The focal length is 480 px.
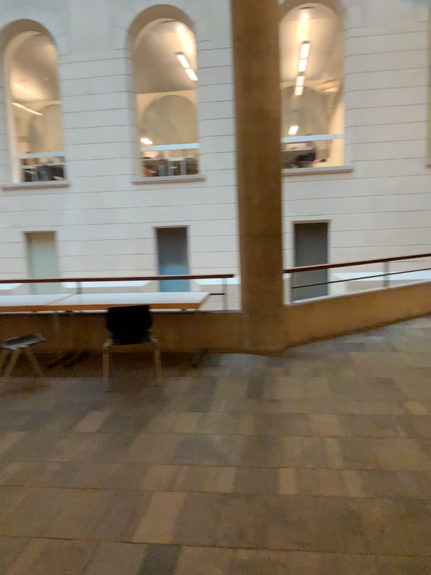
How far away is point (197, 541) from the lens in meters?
2.33

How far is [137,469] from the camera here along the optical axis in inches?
119

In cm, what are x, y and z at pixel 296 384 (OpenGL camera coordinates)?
(75, -92, -445)

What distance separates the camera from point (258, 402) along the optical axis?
4074 mm

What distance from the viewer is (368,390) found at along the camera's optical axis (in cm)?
417

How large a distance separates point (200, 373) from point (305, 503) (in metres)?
2.46

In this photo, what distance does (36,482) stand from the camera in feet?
9.56

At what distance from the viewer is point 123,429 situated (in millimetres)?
3641

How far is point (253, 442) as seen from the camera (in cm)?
333

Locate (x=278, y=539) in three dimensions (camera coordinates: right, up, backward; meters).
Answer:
(0.30, -1.23, -2.31)

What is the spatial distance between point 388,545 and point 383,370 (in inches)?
102

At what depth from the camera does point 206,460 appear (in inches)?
122

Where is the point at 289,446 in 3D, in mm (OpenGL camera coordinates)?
(497, -1094, -3238)

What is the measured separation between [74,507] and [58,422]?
1.27 metres

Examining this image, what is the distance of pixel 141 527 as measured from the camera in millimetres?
2449
